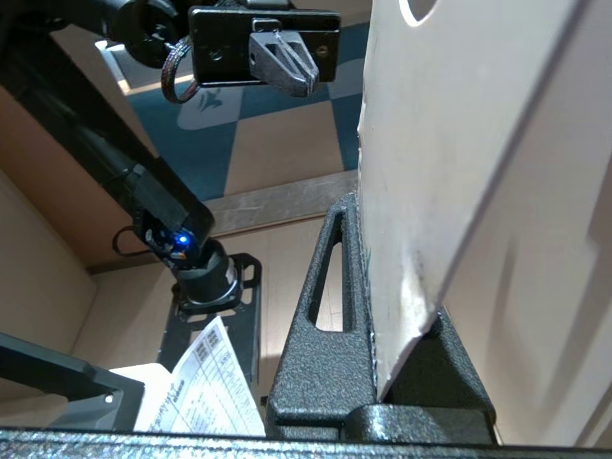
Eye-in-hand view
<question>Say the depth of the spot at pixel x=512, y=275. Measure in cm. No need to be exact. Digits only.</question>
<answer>60</answer>
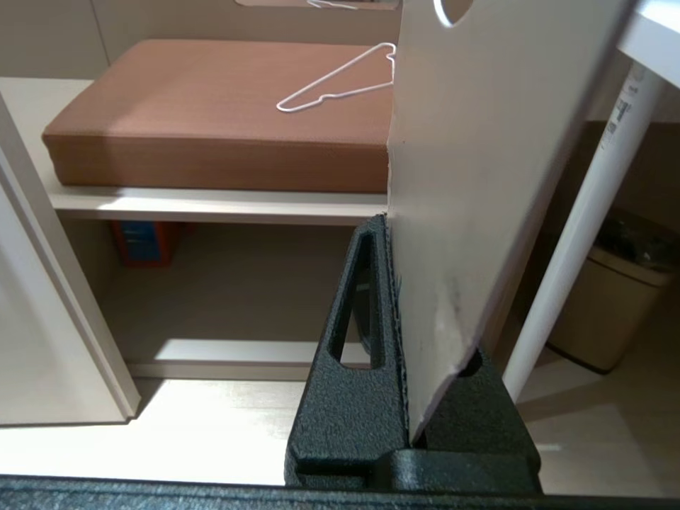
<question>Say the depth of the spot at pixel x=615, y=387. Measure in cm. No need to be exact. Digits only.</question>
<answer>93</answer>
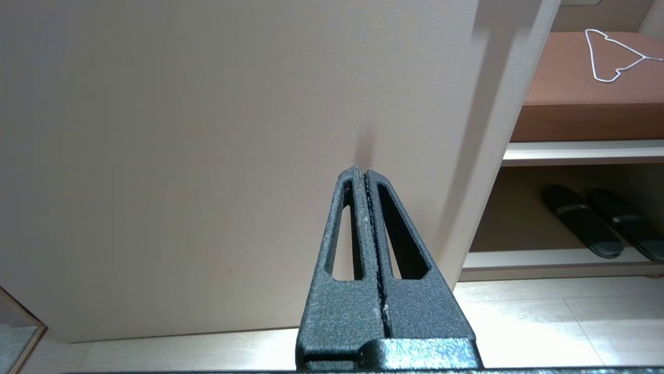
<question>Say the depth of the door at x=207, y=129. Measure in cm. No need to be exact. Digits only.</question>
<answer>47</answer>
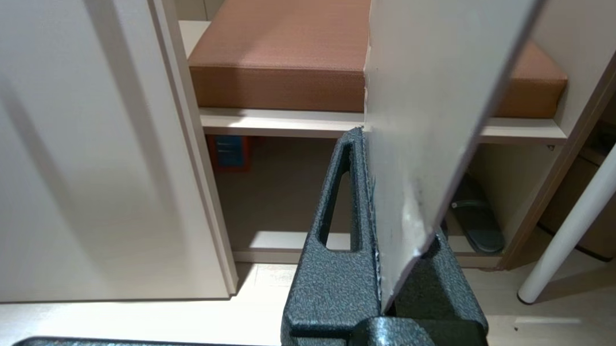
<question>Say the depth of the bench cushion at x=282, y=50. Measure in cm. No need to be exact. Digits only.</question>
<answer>67</answer>
